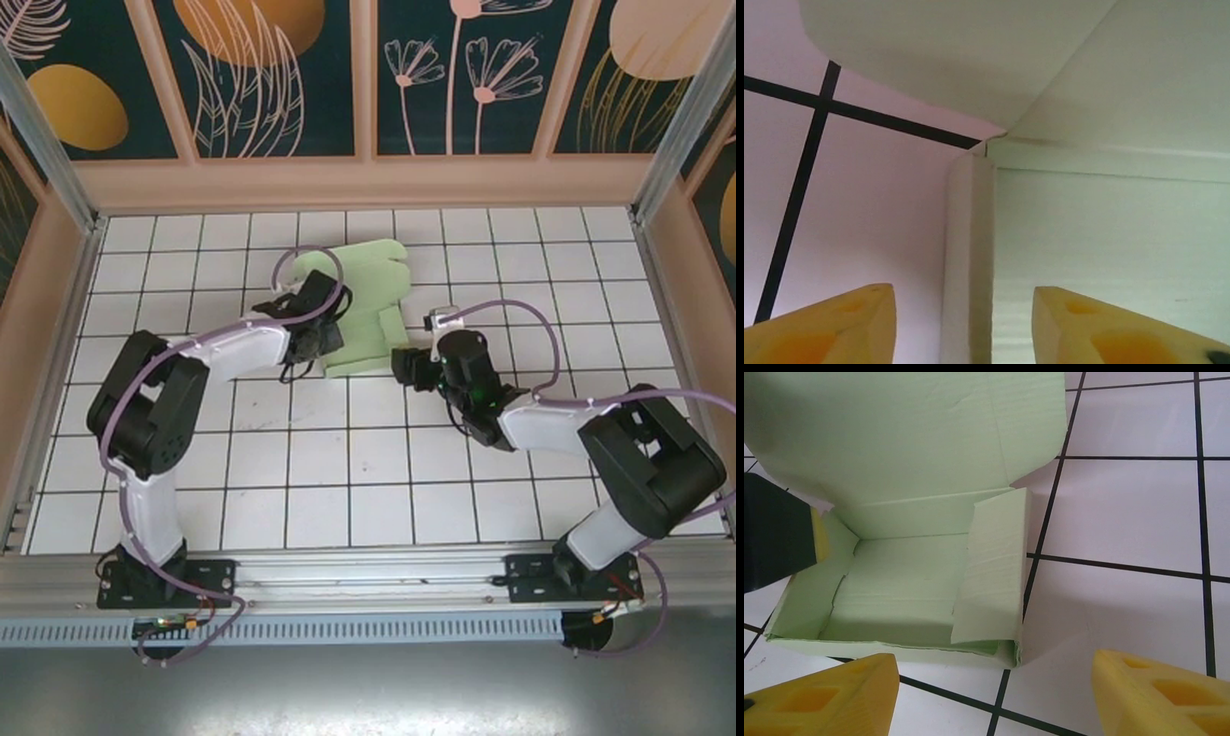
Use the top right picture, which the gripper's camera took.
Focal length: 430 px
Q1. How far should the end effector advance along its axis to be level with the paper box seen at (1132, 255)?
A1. 0.042 meters.

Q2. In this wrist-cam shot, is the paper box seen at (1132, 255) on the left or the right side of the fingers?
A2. I'd say right.

